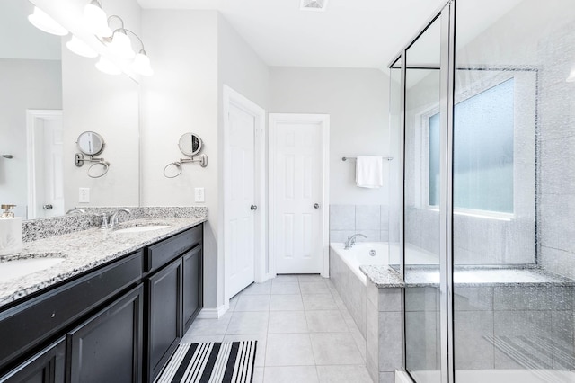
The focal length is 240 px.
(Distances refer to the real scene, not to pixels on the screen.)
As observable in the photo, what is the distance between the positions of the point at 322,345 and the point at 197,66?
2406 millimetres

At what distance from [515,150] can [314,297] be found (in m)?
2.08

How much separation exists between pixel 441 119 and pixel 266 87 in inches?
89.9

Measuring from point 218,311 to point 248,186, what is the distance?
1.26 m

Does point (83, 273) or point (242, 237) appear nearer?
point (83, 273)

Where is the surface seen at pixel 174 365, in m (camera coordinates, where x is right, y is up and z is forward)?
(-0.70, -1.08, 1.48)

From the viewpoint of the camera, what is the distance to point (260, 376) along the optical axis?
4.57 feet

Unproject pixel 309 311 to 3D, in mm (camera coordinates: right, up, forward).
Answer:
(196, -1069, 2121)

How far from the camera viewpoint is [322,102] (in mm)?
2994

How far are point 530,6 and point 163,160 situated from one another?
228 cm

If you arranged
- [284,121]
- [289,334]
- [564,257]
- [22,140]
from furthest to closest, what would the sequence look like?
[284,121] > [289,334] > [22,140] > [564,257]

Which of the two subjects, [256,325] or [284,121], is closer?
[256,325]

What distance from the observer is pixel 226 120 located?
2.17 metres

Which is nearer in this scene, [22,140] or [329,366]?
[22,140]

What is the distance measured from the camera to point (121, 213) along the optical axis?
1800mm

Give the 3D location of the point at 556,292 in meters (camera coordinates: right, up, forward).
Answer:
(0.88, -0.33, 0.78)

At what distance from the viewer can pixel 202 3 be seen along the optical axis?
198 cm

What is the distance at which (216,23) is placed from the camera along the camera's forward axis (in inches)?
80.4

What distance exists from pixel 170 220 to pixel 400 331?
172 centimetres

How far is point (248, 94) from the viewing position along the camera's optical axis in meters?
2.54

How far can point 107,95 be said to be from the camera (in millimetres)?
1730

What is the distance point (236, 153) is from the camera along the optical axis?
96.3 inches

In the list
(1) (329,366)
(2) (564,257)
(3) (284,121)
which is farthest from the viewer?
(3) (284,121)
